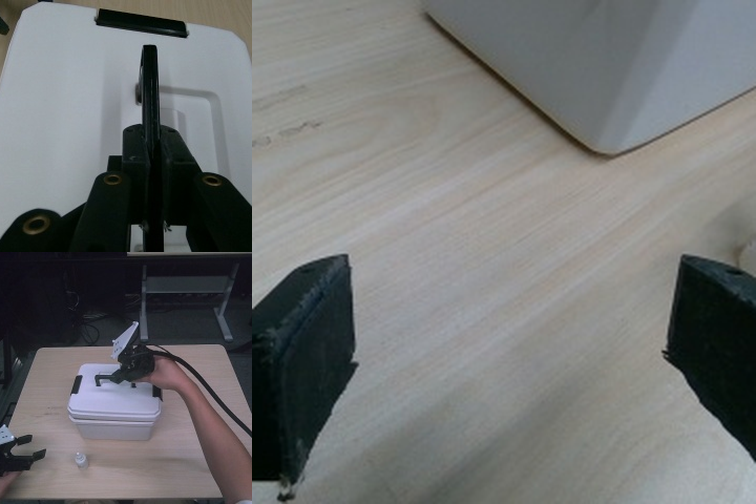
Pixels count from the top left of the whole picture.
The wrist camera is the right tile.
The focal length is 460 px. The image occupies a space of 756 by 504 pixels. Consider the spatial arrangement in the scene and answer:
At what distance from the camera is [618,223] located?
195mm

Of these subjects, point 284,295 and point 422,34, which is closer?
point 284,295

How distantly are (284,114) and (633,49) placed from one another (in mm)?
149

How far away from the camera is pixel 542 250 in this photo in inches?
7.05

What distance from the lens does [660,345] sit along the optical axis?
16.4cm

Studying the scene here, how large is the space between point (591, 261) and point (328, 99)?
0.465 ft

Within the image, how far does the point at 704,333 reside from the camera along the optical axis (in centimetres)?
8.9

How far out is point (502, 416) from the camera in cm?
13.9

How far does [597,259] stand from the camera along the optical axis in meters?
0.181

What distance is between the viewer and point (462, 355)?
0.148m

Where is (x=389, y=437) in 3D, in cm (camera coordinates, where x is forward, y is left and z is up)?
(12.9, 3.3, -5.4)

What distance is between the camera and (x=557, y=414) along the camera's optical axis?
14.2 cm

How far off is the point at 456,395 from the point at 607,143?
12.7 centimetres

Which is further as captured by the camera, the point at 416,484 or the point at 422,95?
the point at 422,95

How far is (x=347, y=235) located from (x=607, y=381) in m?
0.105

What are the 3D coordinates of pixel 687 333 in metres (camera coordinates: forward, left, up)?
(0.094, -0.037, -0.016)

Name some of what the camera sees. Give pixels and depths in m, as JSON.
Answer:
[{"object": "box", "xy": [626, 63], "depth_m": 0.175}]

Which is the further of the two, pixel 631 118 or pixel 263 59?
pixel 263 59
